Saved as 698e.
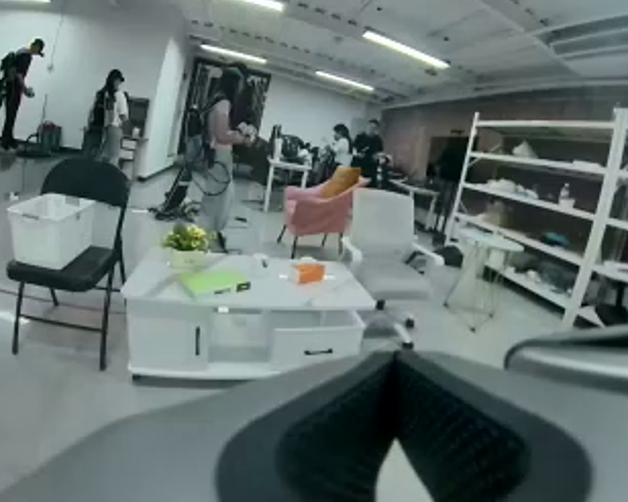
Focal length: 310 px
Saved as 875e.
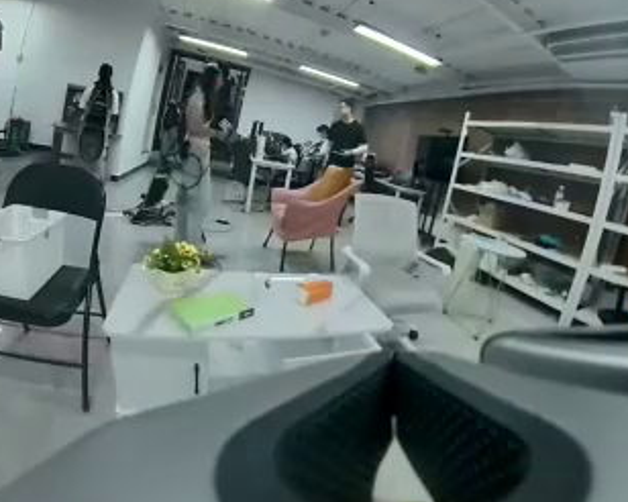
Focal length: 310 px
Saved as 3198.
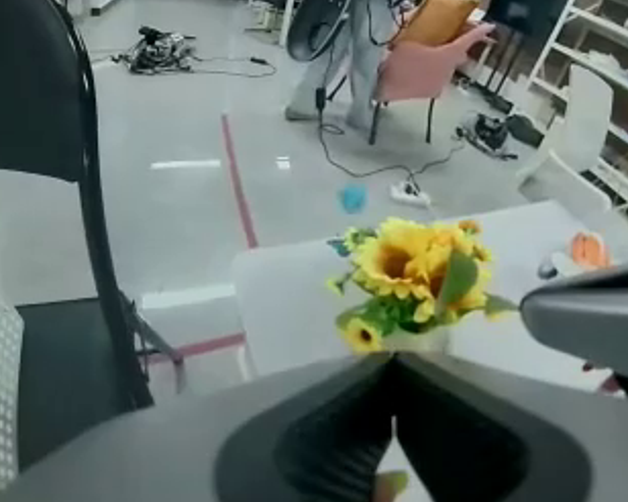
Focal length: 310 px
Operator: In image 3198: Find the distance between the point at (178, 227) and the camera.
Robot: around 1.04 metres
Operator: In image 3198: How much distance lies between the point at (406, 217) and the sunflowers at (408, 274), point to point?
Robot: around 1.05 metres
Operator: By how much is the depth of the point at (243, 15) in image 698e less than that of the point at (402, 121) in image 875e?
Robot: 1.62 metres
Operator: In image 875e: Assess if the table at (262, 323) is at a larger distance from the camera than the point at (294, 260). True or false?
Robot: false
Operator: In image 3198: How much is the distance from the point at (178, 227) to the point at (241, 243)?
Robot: around 0.22 metres
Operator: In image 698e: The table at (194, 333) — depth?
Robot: around 1.20 metres
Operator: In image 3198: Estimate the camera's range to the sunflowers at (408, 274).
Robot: around 0.29 metres
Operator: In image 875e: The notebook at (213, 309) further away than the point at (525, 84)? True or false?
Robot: false
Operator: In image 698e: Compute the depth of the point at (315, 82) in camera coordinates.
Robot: around 5.51 metres
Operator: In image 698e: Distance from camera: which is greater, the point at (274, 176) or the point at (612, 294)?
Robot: the point at (274, 176)
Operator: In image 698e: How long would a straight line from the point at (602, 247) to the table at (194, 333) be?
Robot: around 3.40 metres
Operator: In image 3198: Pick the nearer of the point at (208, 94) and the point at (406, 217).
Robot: the point at (406, 217)
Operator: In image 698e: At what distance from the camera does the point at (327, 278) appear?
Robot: around 1.52 metres
